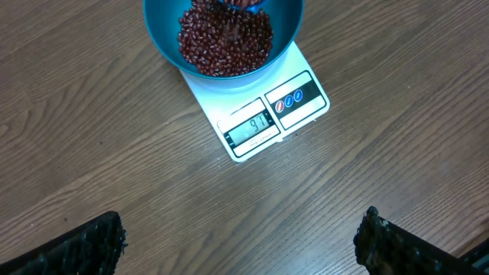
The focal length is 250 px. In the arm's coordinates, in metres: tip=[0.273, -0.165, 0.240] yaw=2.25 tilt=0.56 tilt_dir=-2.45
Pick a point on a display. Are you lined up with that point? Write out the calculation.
Display: at (252, 127)
Spot straight below the gripper: (245, 181)
Error right in the image ≈ 0.009 m
Error up in the image ≈ 0.072 m
Image right, in the arm's axes = (cos(yaw), sin(yaw)) = (cos(2.25), sin(2.25)) = (-0.628, 0.778)
Image up, in the arm's axes = (-sin(yaw), cos(yaw)) = (-0.778, -0.628)
Move = error right × image right + error up × image up = 0.009 × (-0.628, 0.778) + 0.072 × (-0.778, -0.628) = (-0.062, -0.038) m
Target = tip + move = (0.273, -0.165) + (-0.062, -0.038) = (0.211, -0.203) m
Distance to move = √((-0.062)² + (-0.038)²) = 0.073 m
Lined up (within 0.02 m)? 0.073 ≥ 0.02, so no
